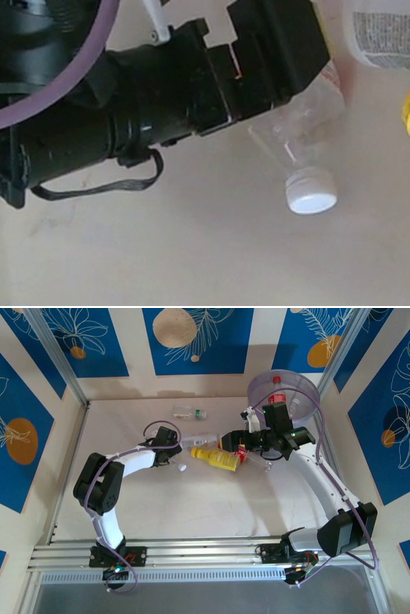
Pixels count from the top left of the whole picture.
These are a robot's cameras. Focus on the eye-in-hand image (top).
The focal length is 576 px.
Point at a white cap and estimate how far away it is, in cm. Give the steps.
Pixel: (313, 191)
Edge pixels: (286, 195), (336, 185)
Size in pixels = sqrt((336 - 286)^2 + (195 - 185)^2) = 51 px
Actual size: about 3.3 cm
Distance = focal length * actual size / size in pixels = 576 * 3.3 / 51 = 37.3 cm
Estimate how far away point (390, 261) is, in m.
0.360
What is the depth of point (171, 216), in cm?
48.7
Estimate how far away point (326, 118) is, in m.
0.404
